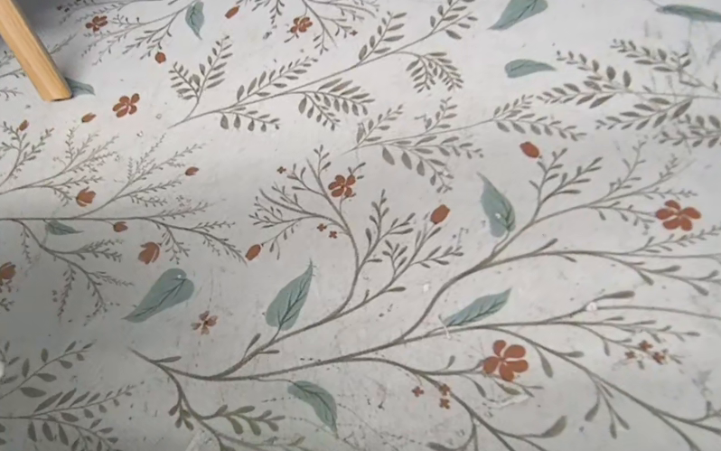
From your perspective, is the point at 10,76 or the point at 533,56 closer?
the point at 533,56

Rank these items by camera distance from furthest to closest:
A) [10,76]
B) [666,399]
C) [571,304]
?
[10,76] → [571,304] → [666,399]

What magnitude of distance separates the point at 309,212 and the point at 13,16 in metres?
0.197

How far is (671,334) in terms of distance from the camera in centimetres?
23.7

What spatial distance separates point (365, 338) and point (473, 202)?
0.078 m

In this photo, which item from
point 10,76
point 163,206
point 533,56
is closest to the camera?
point 163,206

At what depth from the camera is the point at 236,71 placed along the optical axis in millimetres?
351

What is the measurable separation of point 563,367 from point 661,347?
3.6cm

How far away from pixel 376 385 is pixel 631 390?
0.305 ft

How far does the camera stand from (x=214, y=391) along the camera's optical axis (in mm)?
245

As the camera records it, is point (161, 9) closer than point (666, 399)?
No

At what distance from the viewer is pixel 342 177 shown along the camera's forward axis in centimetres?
29.9

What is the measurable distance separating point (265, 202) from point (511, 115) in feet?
0.411

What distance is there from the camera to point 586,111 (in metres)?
0.301

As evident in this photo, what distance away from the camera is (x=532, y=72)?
31.9cm

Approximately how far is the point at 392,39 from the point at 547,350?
0.185m

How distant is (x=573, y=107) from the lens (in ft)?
0.995

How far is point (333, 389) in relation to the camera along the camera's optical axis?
9.45 inches

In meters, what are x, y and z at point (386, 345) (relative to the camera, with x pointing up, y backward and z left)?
(-0.047, -0.248, -0.009)

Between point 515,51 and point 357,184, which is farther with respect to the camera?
point 515,51

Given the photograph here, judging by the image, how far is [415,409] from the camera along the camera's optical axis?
232 mm

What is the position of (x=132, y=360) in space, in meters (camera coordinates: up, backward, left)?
(-0.056, -0.258, 0.102)

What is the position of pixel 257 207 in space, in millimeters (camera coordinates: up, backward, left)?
(7, -296, 52)
